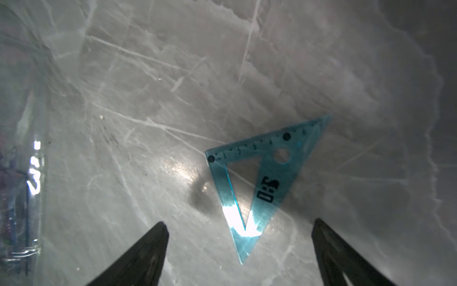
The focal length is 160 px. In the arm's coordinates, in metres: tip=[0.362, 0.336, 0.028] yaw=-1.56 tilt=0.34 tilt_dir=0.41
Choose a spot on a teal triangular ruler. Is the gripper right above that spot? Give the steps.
Teal triangular ruler: pixel (249, 178)
Spot straight below the gripper: (239, 216)
Gap right in the picture ~ 0.006 m
Gap up in the picture ~ 0.026 m
Picture right, in the arm's axes = (cos(yaw), sin(yaw)) = (cos(-1.56), sin(-1.56)) = (0.011, -1.000)
Picture up, in the arm's axes = (-sin(yaw), cos(yaw)) = (1.000, 0.011)
Move = gap right * picture right + gap up * picture up = 0.006 * (0.011, -1.000) + 0.026 * (1.000, 0.011) = (0.026, -0.006) m
New position = tip + move = (0.362, 0.336) + (0.026, -0.006) = (0.388, 0.330) m
Distance to move = sqrt(0.026**2 + (-0.006)**2) = 0.027 m
Lined up (within 0.02 m)? 0.027 >= 0.02, so no
